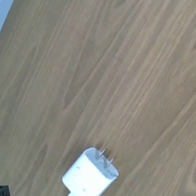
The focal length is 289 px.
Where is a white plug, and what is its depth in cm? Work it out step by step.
Pixel: (90, 176)
Edges: (73, 163), (103, 192)
Apparent size = √((103 − 73)² + (192 − 163)²) = 42 px
Real size ≈ 4.3 cm
Distance from the camera = focal length × real size / apparent size = 289 × 4.3 / 42 = 29.6 cm
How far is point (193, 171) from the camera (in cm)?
27.9
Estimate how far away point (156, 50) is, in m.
0.284
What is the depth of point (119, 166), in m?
0.307
